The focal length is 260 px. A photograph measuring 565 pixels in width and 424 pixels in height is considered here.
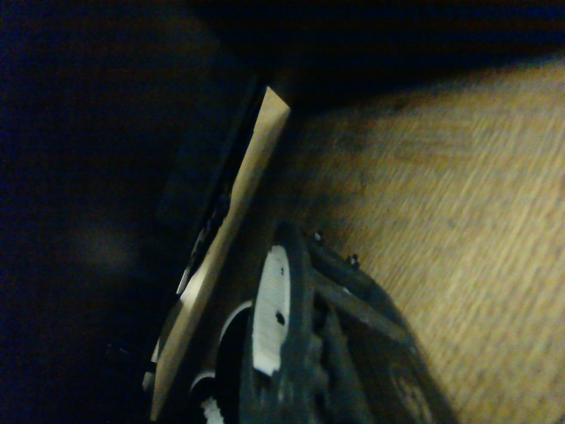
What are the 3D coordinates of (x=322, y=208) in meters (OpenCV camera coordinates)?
(0.031, 0.009, 0.143)

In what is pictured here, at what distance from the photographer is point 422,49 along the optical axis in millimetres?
102

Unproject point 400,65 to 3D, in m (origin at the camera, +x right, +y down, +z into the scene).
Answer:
(0.060, -0.055, 0.117)

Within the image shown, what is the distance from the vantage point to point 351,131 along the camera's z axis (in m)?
0.149

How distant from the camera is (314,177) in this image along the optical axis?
166mm

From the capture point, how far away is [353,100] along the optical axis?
0.527ft

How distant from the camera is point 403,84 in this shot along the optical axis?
0.125m

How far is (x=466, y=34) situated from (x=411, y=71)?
30mm

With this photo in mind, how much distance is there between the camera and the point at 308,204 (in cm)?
15.9

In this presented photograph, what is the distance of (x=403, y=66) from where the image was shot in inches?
4.59

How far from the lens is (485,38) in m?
0.082

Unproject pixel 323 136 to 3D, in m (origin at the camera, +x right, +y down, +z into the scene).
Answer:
(0.040, -0.036, 0.178)

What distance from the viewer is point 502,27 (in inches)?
2.99
